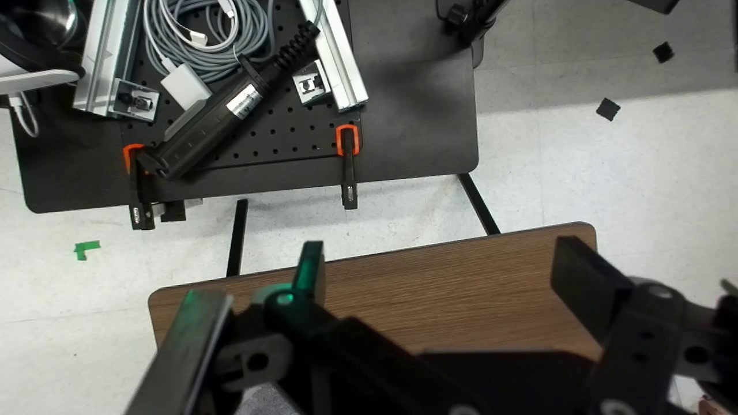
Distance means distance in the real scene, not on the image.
The segment joining the spot at pixel x=299, y=29 and the spot at pixel x=627, y=156 has a length of 45.2 in.
The estimated depth of the spot at pixel x=342, y=94 from the camera is 20.8 in.
The segment joining the spot at pixel x=505, y=335 and the spot at pixel x=614, y=211 has a length of 36.3 in.
distance from the spot at pixel x=238, y=252 to the spot at pixel x=342, y=94 is roughly 25.7 in
The camera sees the spot at pixel x=238, y=252 at a depth of 41.5 in.
The distance from the camera to the spot at pixel x=513, y=368 is 3.5 in.
